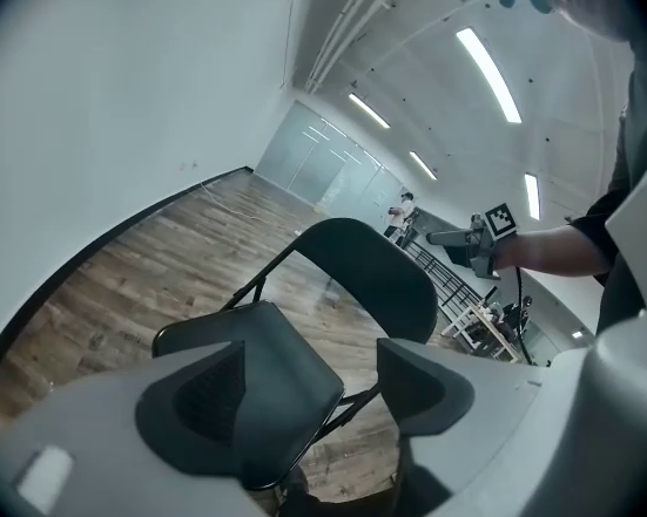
Prompt: Estimate depth: pixel (x=297, y=338).
[a] 0.5 meters
[b] 1.1 meters
[c] 5.0 meters
[d] 2.3 meters
Response: a

Prompt: Checking: how far is pixel (x=261, y=240) from my camera right now?
[a] 1.7 meters
[b] 3.2 meters
Response: a

Prompt: Tell me how far into the scene pixel (x=218, y=120) sits, measured from the camera.
[a] 2.6 meters
[b] 1.3 meters
Response: b

Prompt: Who is nearer to the camera, pixel (x=267, y=238) or pixel (x=246, y=325)?
[a] pixel (x=267, y=238)
[b] pixel (x=246, y=325)
Response: b

Prompt: Report the depth value at pixel (x=290, y=281).
[a] 1.5 meters
[b] 2.1 meters
Response: a

Prompt: How far back from the lens is pixel (x=202, y=160)?
[a] 1.4 meters
[b] 0.7 meters
[c] 0.3 meters
Response: a

Prompt: Straight-line distance, pixel (x=218, y=120) to pixel (x=297, y=338)?
[a] 2.0 meters
[b] 0.9 meters
Response: a

